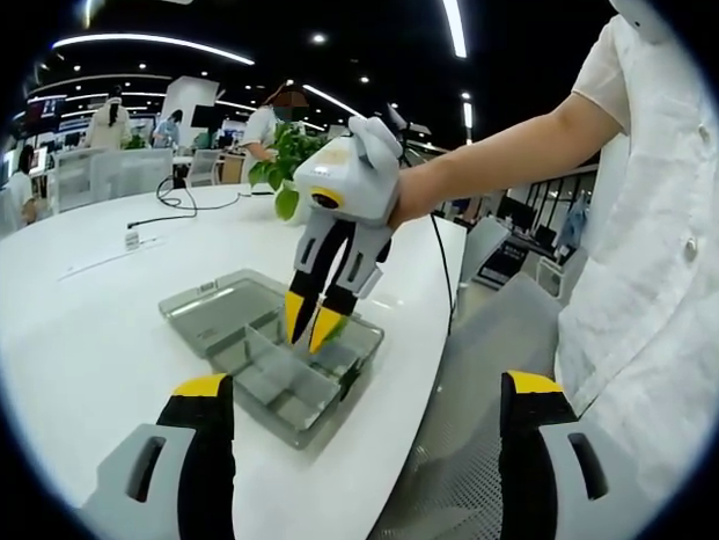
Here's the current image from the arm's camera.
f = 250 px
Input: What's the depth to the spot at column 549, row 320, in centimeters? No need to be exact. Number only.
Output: 20
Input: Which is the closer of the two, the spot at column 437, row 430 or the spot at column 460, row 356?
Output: spot at column 437, row 430
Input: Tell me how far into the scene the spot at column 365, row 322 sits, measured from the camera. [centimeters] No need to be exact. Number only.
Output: 29
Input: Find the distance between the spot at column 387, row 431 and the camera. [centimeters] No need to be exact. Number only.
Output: 20
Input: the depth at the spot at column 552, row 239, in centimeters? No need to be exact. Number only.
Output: 259
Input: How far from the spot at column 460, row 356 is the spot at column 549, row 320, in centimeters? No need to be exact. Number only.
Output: 14
